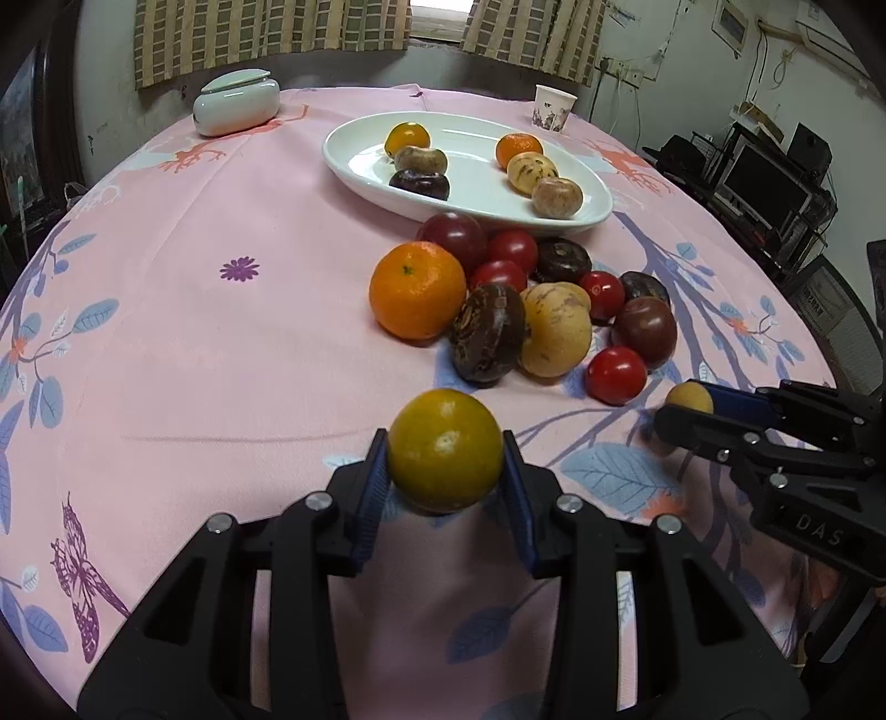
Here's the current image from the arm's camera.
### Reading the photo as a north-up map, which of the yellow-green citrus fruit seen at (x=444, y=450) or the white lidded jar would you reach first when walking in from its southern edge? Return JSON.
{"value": "the yellow-green citrus fruit"}

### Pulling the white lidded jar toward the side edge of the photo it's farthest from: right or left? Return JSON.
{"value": "right"}

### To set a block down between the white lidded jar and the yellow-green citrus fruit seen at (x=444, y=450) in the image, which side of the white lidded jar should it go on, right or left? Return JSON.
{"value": "right"}

